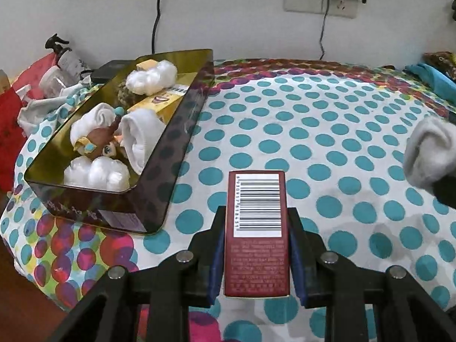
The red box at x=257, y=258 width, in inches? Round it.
1 in
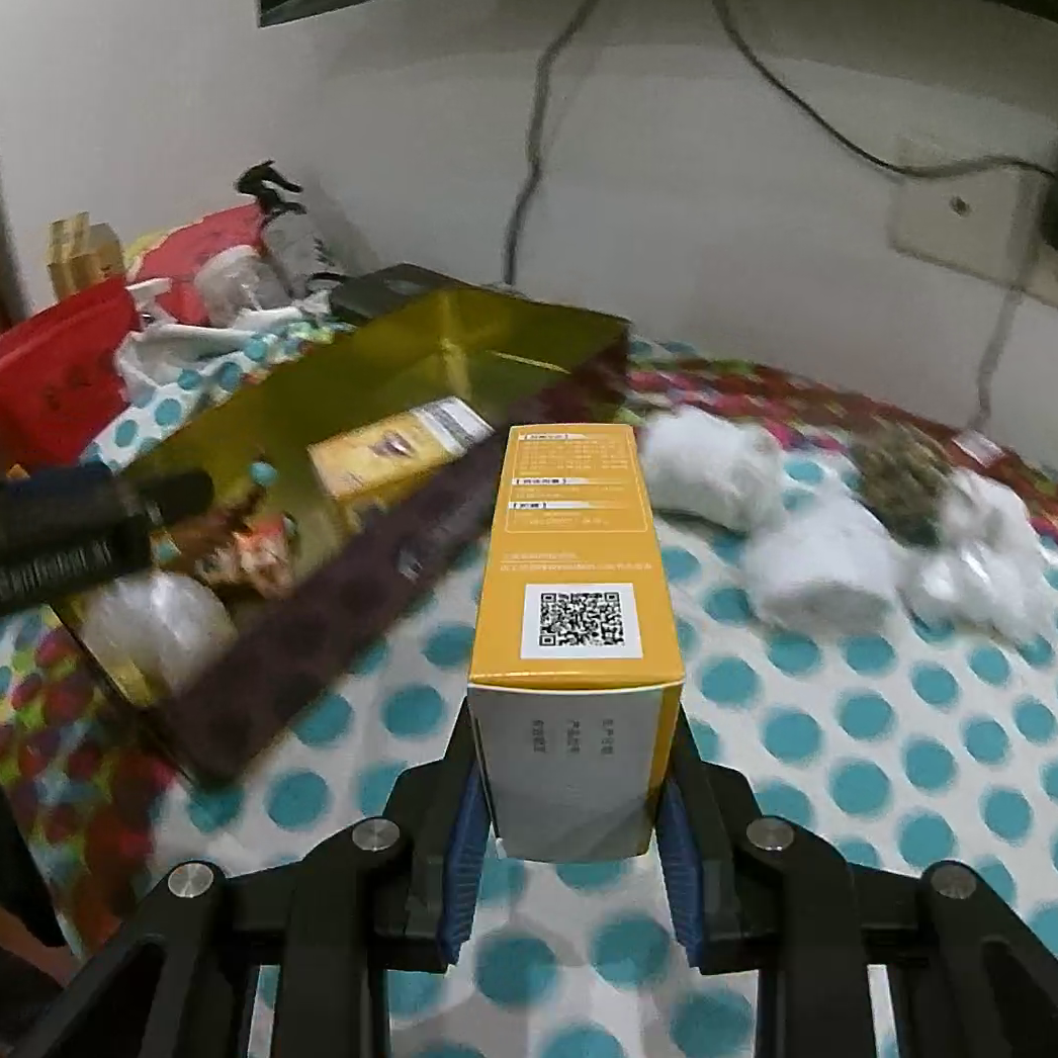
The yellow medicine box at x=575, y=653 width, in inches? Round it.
1 in
